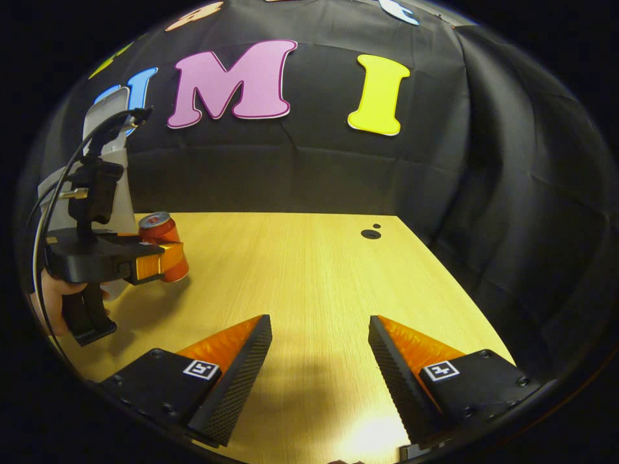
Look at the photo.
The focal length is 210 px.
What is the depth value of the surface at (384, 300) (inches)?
12.8 in
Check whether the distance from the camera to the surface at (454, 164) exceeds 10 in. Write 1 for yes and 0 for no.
1
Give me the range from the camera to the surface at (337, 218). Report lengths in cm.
64.0 cm
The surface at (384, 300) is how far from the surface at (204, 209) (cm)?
60.4 cm
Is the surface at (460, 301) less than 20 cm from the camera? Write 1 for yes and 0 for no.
0
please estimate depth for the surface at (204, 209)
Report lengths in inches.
24.3 in
